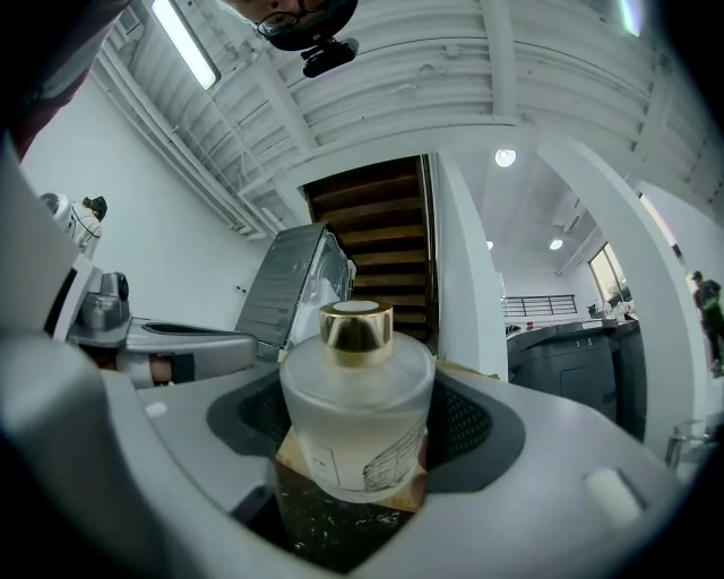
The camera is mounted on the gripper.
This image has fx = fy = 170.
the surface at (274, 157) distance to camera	4.8 feet.
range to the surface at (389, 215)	5.2 feet.
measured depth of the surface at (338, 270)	4.0 feet.
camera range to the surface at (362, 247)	6.1 feet.
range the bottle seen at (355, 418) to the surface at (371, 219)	5.9 feet.
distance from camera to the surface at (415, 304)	6.3 feet.
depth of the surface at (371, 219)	5.5 feet.
